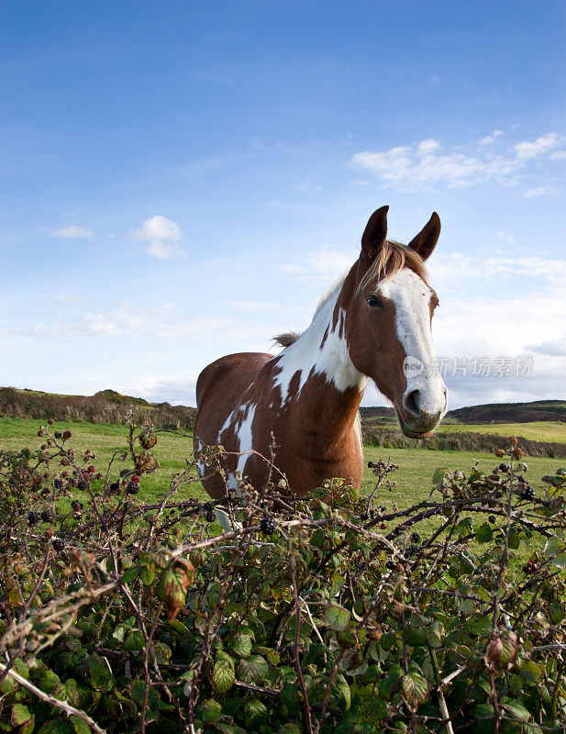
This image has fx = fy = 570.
How much depth separates pixel (418,306) from the horse at (328,374)? Measure in m.
Answer:
0.24 metres.
How far from the camera would you say pixel (370,355) is? Measure in m.
Answer:
1.56 metres.
Pixel (388,333) is how far from the camera? Measure in m.
Answer:
1.49 metres.
What is the depth value of pixel (387,289)? Measure in m.
Answer:
1.53 metres.
Judging from the image, how far is pixel (370,355) from the horse at (328,374)? Measure in m.
Answer:
0.21 metres.
